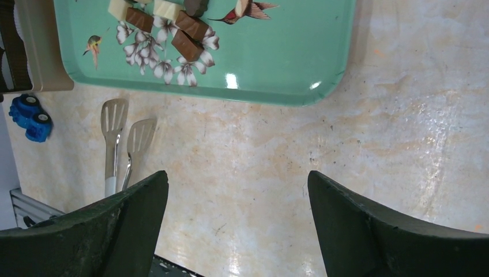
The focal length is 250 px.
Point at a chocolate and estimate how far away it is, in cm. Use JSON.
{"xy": [189, 47], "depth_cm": 29.0}
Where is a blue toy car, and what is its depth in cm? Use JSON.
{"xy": [27, 113], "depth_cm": 49.2}
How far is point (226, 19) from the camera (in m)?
0.278
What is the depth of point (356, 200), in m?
0.097
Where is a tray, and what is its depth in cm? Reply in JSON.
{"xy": [272, 62], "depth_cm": 26.6}
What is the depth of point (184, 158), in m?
0.359
